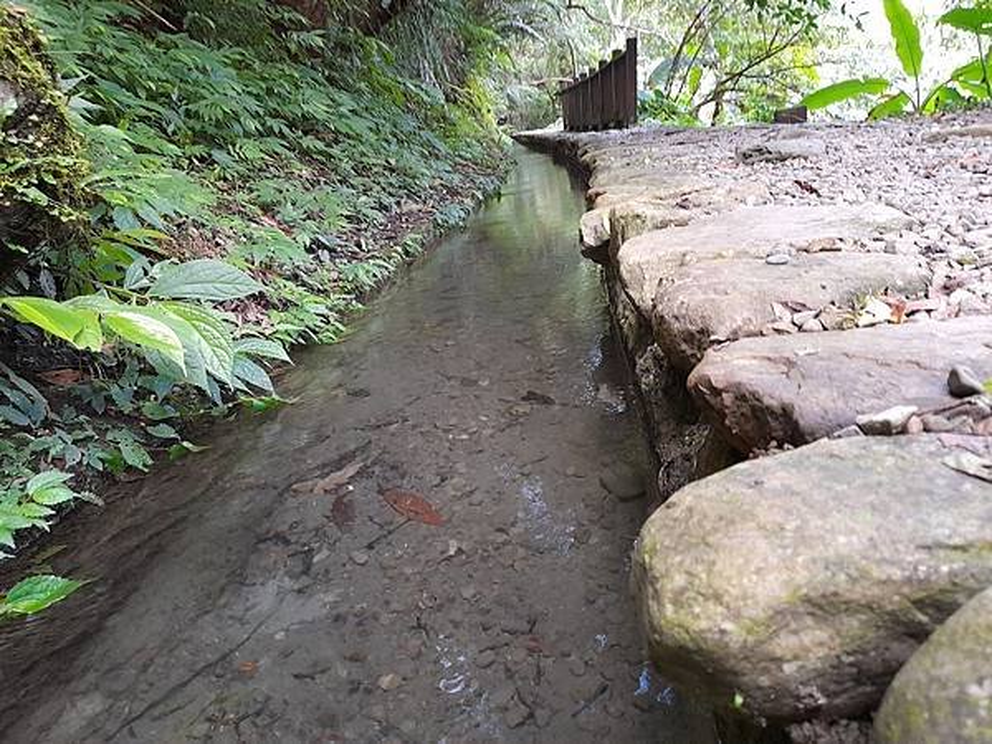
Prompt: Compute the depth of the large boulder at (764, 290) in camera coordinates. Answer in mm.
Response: 1187 mm

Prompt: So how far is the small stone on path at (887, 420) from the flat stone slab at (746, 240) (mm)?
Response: 637 mm

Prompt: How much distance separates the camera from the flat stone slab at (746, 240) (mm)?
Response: 1449 mm

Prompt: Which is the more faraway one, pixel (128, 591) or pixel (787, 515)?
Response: pixel (128, 591)

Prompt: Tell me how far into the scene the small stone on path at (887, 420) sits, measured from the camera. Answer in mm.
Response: 872 mm

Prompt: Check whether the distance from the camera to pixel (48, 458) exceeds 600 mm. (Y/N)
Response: Y

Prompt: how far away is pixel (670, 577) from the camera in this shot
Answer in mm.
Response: 787 mm

